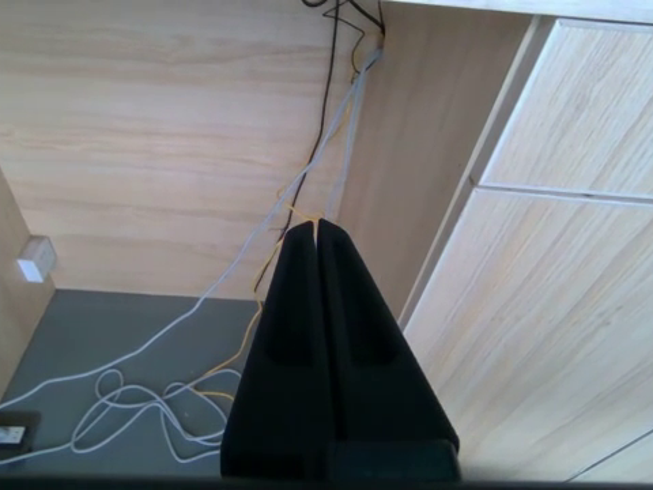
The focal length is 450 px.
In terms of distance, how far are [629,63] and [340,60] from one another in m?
0.532

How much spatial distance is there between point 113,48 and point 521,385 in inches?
32.19

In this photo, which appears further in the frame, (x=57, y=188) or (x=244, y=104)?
(x=57, y=188)

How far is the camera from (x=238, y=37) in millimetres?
761

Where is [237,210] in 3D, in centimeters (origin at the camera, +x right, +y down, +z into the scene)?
(-19.9, -7.6, 102.3)

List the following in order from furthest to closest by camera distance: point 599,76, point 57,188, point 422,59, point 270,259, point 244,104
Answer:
point 270,259 → point 57,188 → point 244,104 → point 422,59 → point 599,76

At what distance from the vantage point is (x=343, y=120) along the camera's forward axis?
0.863m

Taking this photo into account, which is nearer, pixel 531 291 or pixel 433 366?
pixel 531 291

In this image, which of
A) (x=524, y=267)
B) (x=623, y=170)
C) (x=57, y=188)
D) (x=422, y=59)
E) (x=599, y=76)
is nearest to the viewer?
(x=599, y=76)

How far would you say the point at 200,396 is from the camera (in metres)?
1.061

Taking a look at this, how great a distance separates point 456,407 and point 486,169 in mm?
405

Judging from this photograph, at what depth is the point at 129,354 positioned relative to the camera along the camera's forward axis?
1.106m

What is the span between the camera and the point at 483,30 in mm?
379

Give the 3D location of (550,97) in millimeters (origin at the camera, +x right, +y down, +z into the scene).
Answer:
(149, -98, 326)

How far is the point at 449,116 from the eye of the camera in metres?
0.435

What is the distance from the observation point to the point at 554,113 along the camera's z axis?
1.098 ft

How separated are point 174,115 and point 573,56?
0.714 m

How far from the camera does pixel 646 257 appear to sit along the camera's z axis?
44.9 centimetres

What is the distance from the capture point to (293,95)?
834 mm

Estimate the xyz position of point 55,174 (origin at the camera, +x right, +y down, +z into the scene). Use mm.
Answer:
(-581, -150, 944)

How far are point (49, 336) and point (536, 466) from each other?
1.103 m

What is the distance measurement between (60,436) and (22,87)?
2.398ft

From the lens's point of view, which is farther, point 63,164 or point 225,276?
point 225,276
